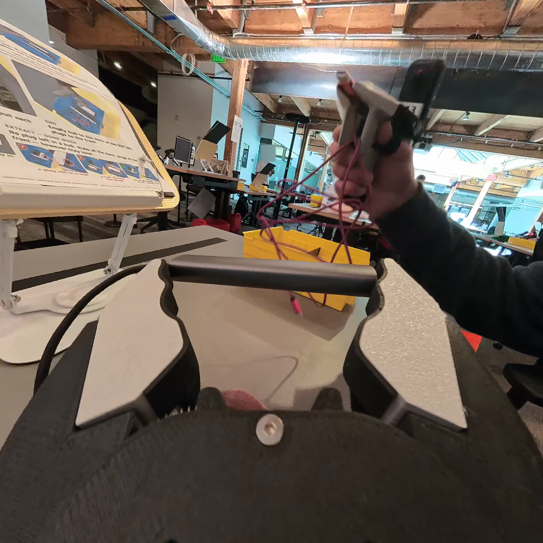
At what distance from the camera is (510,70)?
2.64m

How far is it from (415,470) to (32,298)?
47.7 cm

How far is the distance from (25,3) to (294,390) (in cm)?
543.7

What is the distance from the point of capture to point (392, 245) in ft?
1.29

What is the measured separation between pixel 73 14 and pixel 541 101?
319.41 inches

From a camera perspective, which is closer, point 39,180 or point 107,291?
point 39,180

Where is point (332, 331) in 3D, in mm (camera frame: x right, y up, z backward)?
(113, -110, -420)

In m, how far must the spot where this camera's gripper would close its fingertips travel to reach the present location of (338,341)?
0.30

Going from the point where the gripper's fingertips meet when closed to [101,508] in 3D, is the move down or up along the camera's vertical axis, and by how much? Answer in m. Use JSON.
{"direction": "down", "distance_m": 0.051}

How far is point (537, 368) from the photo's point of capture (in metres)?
0.31

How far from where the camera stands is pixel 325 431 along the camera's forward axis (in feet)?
0.16

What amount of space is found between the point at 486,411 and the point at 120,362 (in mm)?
97

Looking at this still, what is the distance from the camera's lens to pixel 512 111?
312.4 cm

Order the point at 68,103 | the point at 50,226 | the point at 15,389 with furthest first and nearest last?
the point at 50,226 > the point at 68,103 > the point at 15,389

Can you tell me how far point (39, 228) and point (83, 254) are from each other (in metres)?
2.73

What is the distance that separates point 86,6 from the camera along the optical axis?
4342mm

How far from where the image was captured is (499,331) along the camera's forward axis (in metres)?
0.35

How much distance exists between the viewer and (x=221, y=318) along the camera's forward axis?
0.39 metres

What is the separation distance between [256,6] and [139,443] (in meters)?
4.63

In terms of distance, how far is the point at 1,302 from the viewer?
287 mm

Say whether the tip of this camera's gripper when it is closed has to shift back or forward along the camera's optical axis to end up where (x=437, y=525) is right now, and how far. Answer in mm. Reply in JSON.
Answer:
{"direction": "back", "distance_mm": 105}

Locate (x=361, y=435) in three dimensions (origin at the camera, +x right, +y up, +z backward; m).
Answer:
(0.019, -0.034, -0.048)

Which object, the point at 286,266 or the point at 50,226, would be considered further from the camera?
the point at 50,226

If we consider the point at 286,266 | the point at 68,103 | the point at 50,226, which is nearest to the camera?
the point at 286,266

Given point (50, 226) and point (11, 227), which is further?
point (50, 226)

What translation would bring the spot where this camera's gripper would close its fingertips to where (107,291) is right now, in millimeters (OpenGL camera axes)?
(-276, -44, -241)

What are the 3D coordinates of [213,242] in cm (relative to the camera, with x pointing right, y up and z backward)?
(-19.6, 9.9, -77.6)
